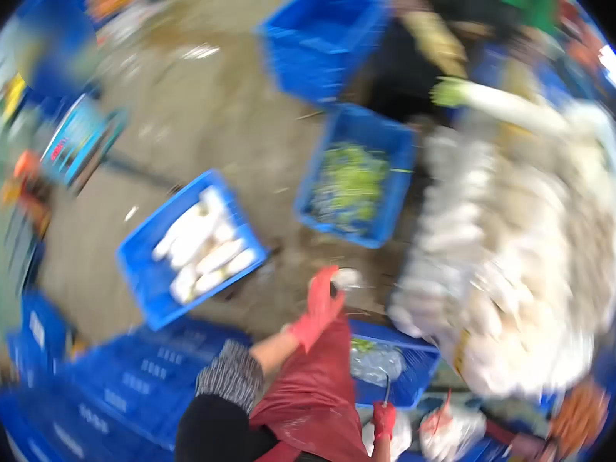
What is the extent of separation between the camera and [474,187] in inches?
28.25

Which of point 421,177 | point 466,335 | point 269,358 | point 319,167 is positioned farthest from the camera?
point 319,167

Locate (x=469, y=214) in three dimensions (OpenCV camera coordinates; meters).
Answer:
(0.593, -0.064, 0.720)

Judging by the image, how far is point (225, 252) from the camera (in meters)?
0.877

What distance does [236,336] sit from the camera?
1213 millimetres

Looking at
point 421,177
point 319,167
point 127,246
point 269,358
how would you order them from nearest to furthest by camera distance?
point 269,358 < point 127,246 < point 421,177 < point 319,167

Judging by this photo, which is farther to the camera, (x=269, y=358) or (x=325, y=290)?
(x=325, y=290)

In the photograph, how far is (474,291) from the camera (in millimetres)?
505

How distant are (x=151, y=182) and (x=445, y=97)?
1705mm

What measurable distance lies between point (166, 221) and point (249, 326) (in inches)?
30.54

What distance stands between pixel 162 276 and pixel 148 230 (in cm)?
27.1

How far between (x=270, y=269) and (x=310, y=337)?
78.8 cm

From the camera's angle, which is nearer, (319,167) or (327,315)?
(327,315)

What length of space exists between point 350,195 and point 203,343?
107.1 cm

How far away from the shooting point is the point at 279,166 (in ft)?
4.059

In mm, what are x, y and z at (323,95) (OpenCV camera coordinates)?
(84, -707, 1092)

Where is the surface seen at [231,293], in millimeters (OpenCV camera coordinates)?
(-425, 347, 1235)

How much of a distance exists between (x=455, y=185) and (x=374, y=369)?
1.046 m

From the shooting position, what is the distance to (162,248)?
992 millimetres

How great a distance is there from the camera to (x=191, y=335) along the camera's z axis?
1.009 meters

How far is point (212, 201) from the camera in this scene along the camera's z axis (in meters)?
0.851

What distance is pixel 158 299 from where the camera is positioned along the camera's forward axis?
83.2cm

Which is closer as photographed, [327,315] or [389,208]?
[327,315]
